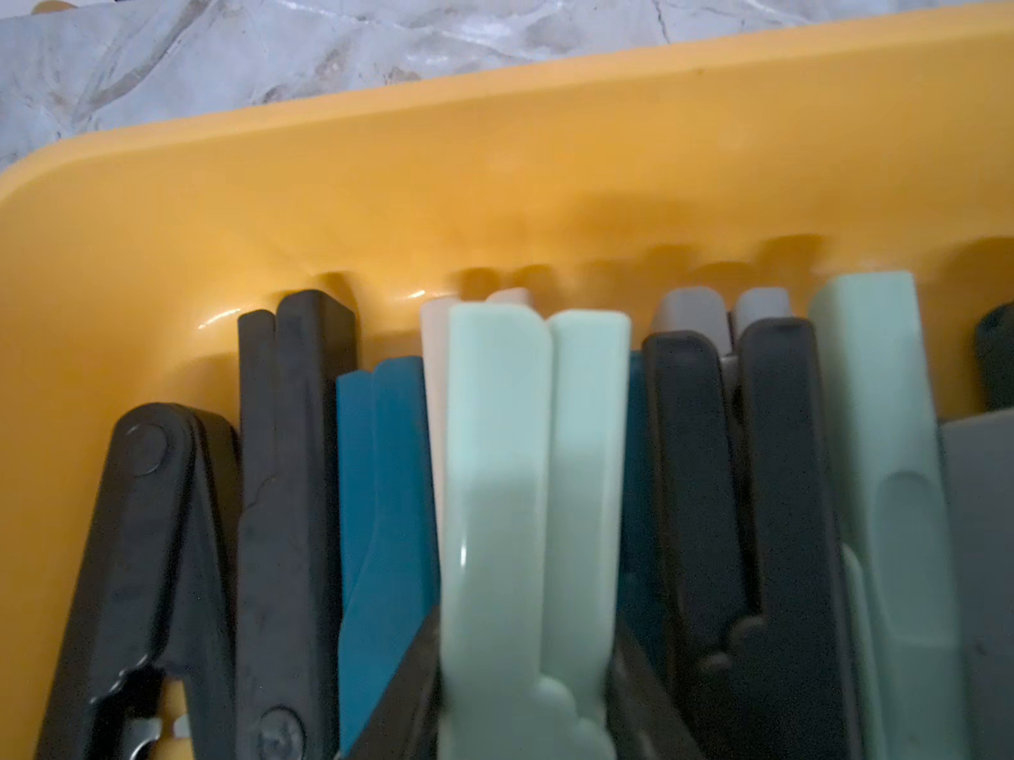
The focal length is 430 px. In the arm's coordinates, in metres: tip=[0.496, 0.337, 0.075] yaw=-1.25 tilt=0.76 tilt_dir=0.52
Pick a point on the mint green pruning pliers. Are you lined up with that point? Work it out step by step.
Mint green pruning pliers: at (516, 466)
Spot straight below the gripper: (527, 626)
Offset right in the image ≈ 0.004 m
Offset up in the image ≈ 0.029 m
Image right, in the arm's axes = (cos(yaw), sin(yaw)) = (cos(-1.25), sin(-1.25)) = (0.315, -0.949)
Image up, in the arm's axes = (-sin(yaw), cos(yaw)) = (0.949, 0.315)
Move = offset right × image right + offset up × image up = 0.004 × (0.315, -0.949) + 0.029 × (0.949, 0.315) = (0.029, 0.005) m
New position = tip + move = (0.496, 0.337) + (0.029, 0.005) = (0.525, 0.342) m
Distance to move = √(0.029² + 0.005²) = 0.029 m
Lined up (within 0.02 m)? 0.029 ≥ 0.02, so no
